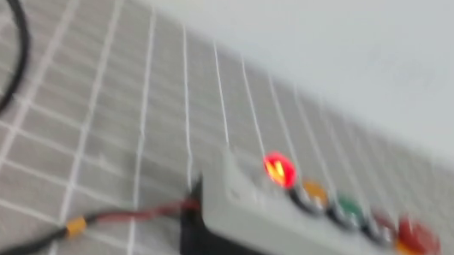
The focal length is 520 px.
Guess the length of the red button @ x=417, y=236. Tell me briefly.
Looks like 1.5 inches.
At what distance from the camera does the red button @ x=417, y=236 appear? Answer in a sentence.
It's 15.6 inches away.
